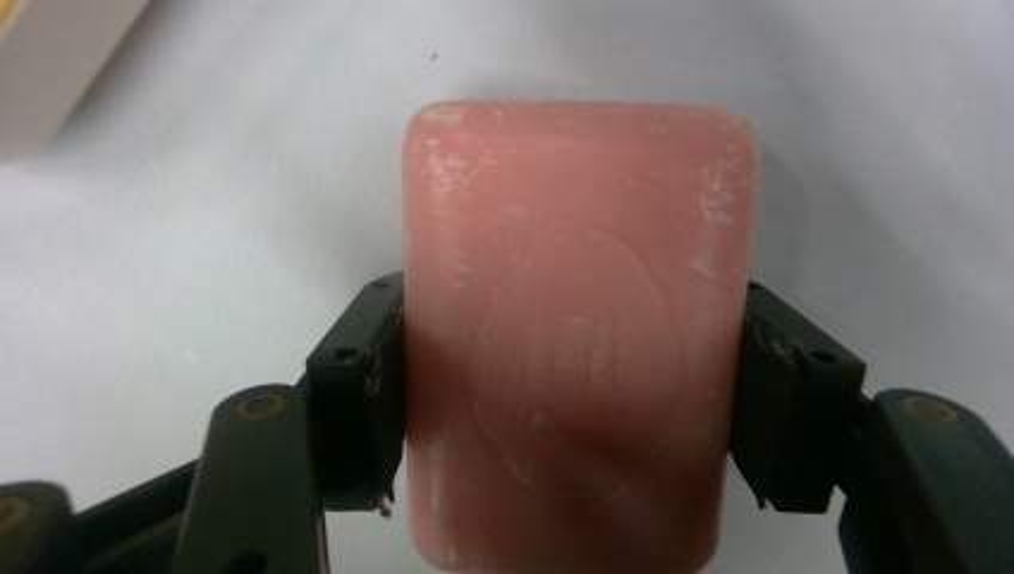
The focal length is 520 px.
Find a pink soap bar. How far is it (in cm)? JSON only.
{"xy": [579, 202], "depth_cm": 6.4}
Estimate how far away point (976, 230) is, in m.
0.10
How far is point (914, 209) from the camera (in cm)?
10.3
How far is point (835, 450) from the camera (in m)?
0.07
